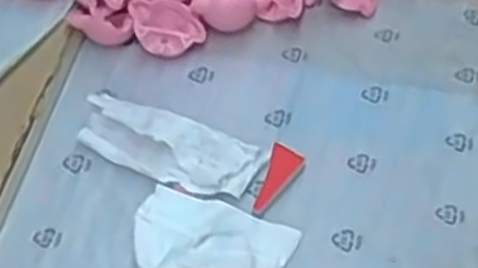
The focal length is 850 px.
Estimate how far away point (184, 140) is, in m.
0.373
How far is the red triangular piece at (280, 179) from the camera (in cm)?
37.1
